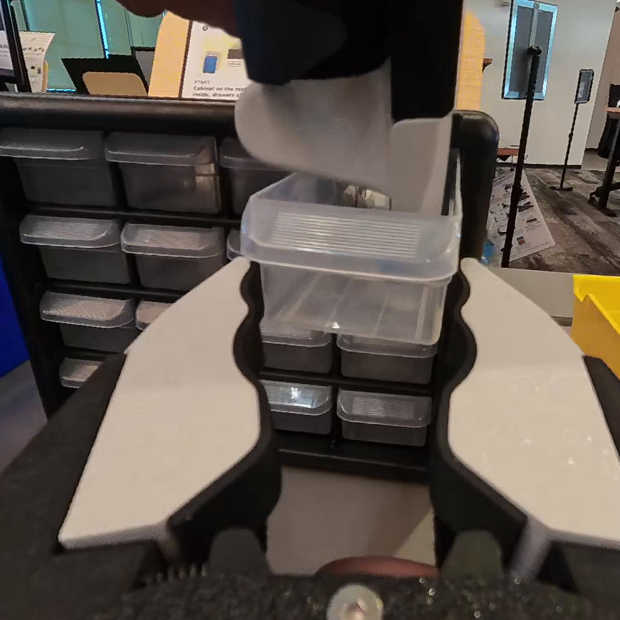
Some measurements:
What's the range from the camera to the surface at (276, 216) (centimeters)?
11.6
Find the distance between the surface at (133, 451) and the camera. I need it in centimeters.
7.5
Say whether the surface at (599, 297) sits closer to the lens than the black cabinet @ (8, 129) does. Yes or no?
no
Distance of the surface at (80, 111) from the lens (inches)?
9.1
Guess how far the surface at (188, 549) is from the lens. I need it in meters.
0.068
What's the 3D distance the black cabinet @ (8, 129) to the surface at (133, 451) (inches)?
9.7
